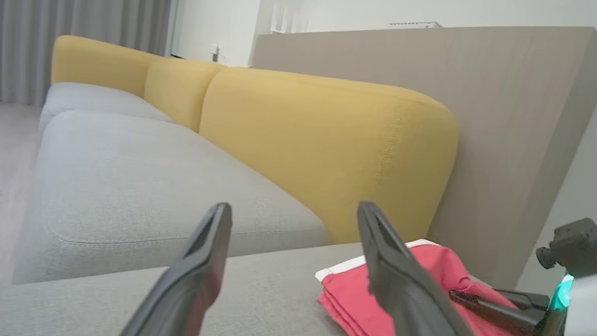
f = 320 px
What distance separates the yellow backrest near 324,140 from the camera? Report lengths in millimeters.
836 millimeters or so.
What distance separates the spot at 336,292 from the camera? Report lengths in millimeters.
306 millimeters or so.
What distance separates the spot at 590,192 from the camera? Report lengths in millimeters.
850 millimeters or so.
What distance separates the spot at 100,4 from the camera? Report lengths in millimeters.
2806 millimeters or so.
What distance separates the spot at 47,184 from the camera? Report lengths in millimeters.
576 millimeters or so.
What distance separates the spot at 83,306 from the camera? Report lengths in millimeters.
261 millimeters or so.
